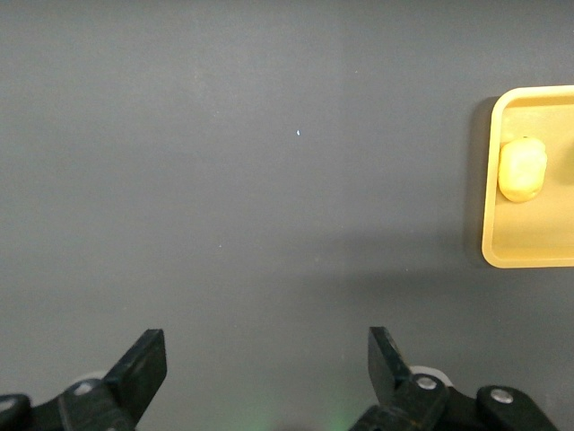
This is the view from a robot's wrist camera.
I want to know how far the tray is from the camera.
51.3 centimetres

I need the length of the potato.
9.3 centimetres

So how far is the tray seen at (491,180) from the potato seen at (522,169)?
4.1 centimetres

